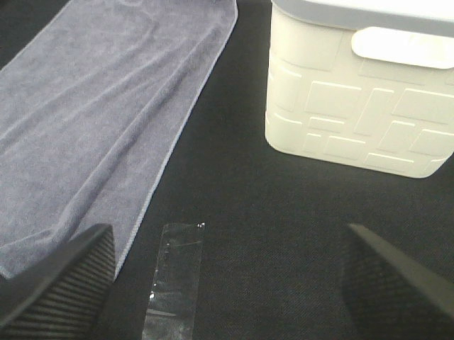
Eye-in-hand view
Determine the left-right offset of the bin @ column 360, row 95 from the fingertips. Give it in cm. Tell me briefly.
13.5 centimetres to the right, roughly.
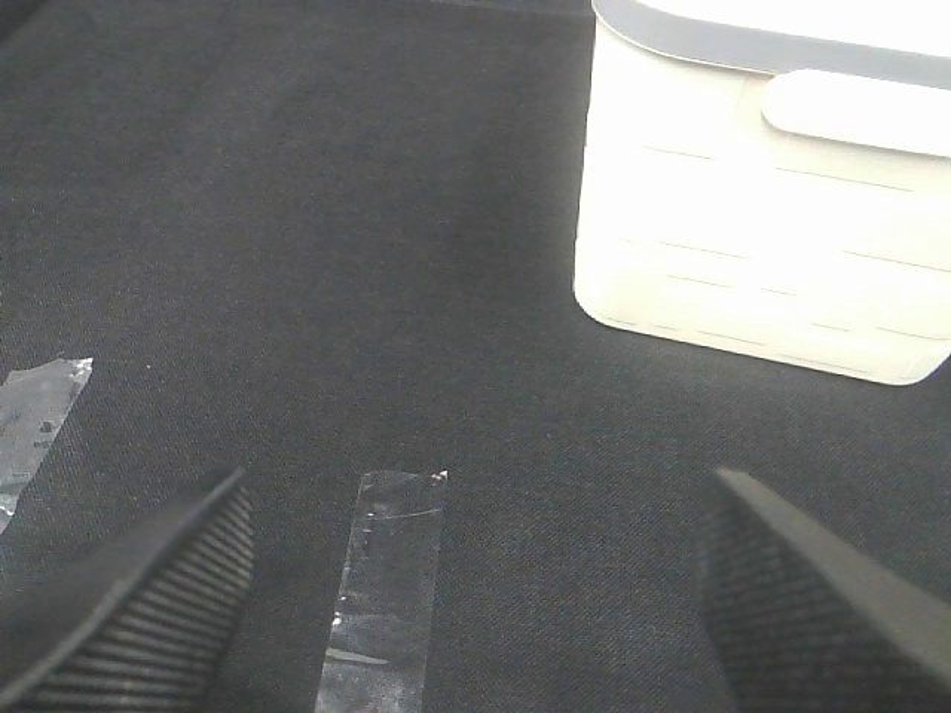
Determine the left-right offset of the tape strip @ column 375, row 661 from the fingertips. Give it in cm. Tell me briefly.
4.1 centimetres to the left, roughly.
